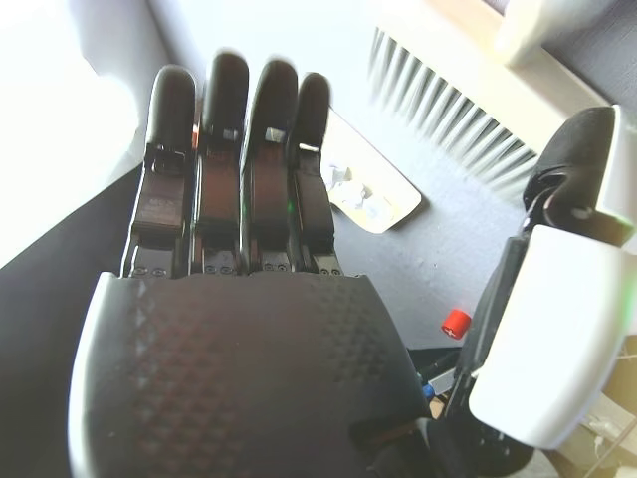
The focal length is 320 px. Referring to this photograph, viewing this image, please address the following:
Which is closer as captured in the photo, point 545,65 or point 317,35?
point 545,65

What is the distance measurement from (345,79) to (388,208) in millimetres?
144

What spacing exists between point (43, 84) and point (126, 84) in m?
0.108

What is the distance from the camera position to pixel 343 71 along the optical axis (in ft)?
0.885

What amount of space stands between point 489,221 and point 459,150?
0.247 ft

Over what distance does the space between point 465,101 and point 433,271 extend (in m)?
0.244

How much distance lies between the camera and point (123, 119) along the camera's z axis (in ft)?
1.614

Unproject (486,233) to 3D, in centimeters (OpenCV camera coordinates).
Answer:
(15.7, -2.2, 29.8)

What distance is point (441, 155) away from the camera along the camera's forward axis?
265 mm

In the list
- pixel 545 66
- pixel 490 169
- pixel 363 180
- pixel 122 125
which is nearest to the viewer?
pixel 545 66

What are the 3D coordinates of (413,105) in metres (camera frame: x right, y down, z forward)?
(0.073, -0.119, 0.247)

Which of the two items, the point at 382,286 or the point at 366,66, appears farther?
the point at 382,286

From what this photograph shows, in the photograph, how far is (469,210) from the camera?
0.953 ft

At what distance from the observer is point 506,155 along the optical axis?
226 mm

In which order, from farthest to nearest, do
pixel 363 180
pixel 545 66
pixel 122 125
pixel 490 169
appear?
pixel 122 125 → pixel 363 180 → pixel 490 169 → pixel 545 66

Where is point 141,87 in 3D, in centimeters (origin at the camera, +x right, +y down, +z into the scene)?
(-27.8, -26.4, 47.9)

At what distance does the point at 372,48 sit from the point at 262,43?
0.472 feet

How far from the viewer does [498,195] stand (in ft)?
0.843

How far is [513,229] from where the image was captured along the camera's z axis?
10.78 inches

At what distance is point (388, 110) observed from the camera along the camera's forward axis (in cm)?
26.8

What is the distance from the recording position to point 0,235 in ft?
1.495

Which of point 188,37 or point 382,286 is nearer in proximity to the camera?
point 188,37

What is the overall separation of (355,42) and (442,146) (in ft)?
0.350
